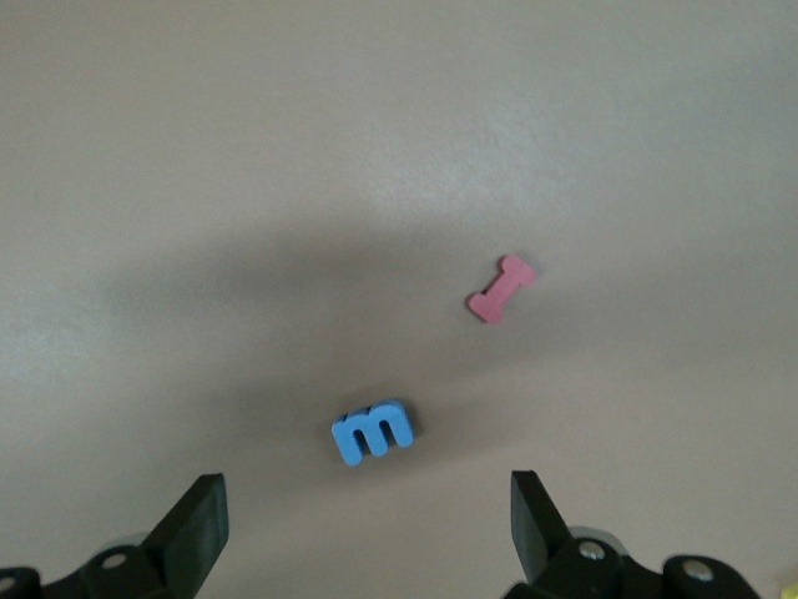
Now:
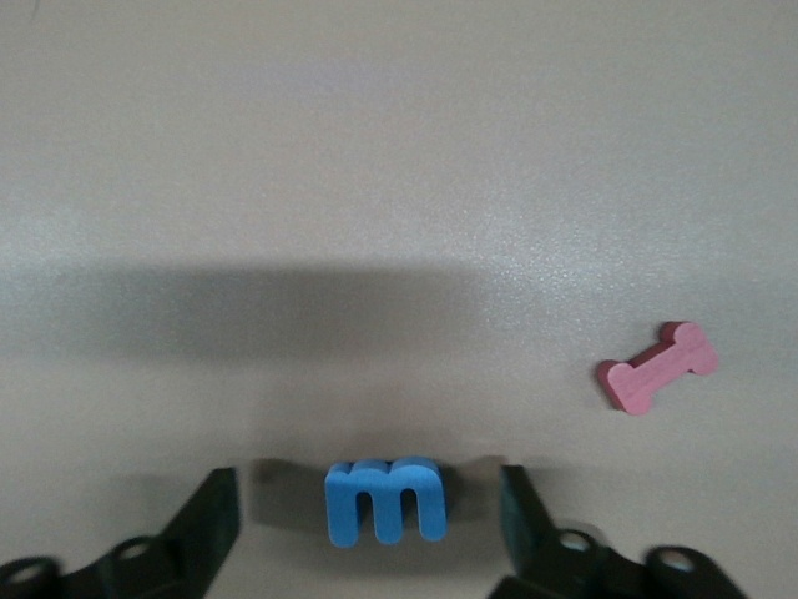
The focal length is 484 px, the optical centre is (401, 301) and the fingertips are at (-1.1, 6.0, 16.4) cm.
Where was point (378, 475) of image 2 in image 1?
[362, 418]
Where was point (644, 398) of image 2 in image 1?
[496, 312]
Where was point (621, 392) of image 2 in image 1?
[482, 312]
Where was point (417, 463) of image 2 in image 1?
[384, 403]
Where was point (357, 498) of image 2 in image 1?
[353, 434]
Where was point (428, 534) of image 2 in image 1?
[402, 443]
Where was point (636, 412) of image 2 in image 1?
[495, 321]
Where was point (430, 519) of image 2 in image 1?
[402, 435]
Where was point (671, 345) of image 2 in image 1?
[502, 273]
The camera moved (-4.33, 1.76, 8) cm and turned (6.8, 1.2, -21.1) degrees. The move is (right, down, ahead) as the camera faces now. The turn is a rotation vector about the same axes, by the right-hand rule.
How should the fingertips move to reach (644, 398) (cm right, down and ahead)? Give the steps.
Same point in image 1: (496, 312)
Lens distortion: small
With the camera's turn undone = (496, 312) rotated by (-6.8, -1.2, 21.1) degrees = (466, 401)
Shift in x = 466 - 644 = -178 px
Pixels from centre = 466 - 401 = 65 px
Depth = (focal length · move right - pixels from centre · move ahead) / shift = (484 · (-4.33) - 65 · 8) / (-178) = (-2095.72 - 520) / (-178) = -2615.72 / (-178) = 14.7 cm
Right of the camera = (x - centre x) · depth / focal length = (644 - 401) · 14.7 / 484 = 7.4 cm
Down from the camera = (y - centre y) · depth / focal length = (398 - 301) · 14.7 / 484 = 2.9 cm
From the fingertips = (right, down, depth) - fingertips = (7.4, 2.9, 14.7) - (-1.1, 6.0, 16.4) = (8.5, -3.1, -1.7) cm
Between the fingers? no
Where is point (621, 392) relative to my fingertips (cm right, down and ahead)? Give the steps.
Same point in image 1: (482, 312)
Lens distortion: small
With the camera's turn undone = (482, 312) rotated by (-6.8, -1.2, 21.1) degrees = (453, 395)
Shift in x = 453 - 621 = -168 px
Pixels from centre = 453 - 401 = 52 px
Depth = (focal length · move right - pixels from centre · move ahead) / shift = (484 · (-4.33) - 52 · 8) / (-168) = (-2095.72 - 416) / (-168) = -2511.72 / (-168) = 15.0 cm
Right of the camera = (x - centre x) · depth / focal length = (621 - 401) · 15.0 / 484 = 6.8 cm
Down from the camera = (y - centre y) · depth / focal length = (392 - 301) · 15.0 / 484 = 2.8 cm
From the fingertips = (right, down, depth) - fingertips = (6.8, 2.8, 15.0) - (-1.1, 6.0, 16.4) = (7.9, -3.2, -1.4) cm
Between the fingers? no
